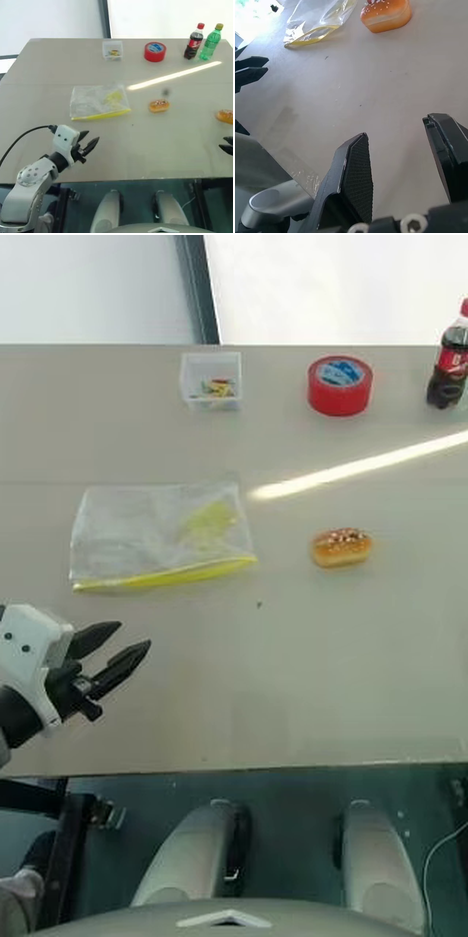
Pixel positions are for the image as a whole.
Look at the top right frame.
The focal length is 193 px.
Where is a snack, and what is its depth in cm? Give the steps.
Position in the image: (386, 15)
Endpoints: (360, 16), (411, 16)
Size in the image = 411 - 360 = 51 px
Real size ≈ 7.5 cm
Distance from the camera = focal length × real size / size in the image = 193 × 7.5 / 51 = 28.4 cm
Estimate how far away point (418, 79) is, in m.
0.212
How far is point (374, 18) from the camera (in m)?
0.272
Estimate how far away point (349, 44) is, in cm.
31.4
